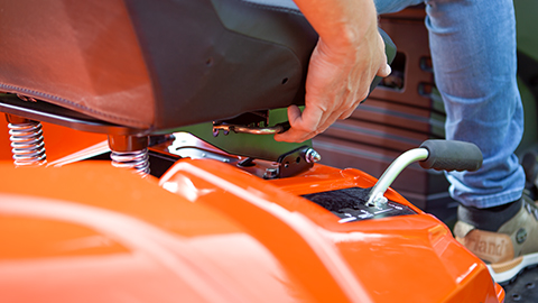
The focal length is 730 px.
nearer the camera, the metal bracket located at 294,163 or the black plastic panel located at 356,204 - The black plastic panel.
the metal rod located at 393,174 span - 4.3 inches.
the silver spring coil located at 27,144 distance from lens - 43.3 inches.
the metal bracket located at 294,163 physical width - 1.5 inches.
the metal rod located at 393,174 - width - 0.7 inches.
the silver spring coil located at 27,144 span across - 1.9 inches.
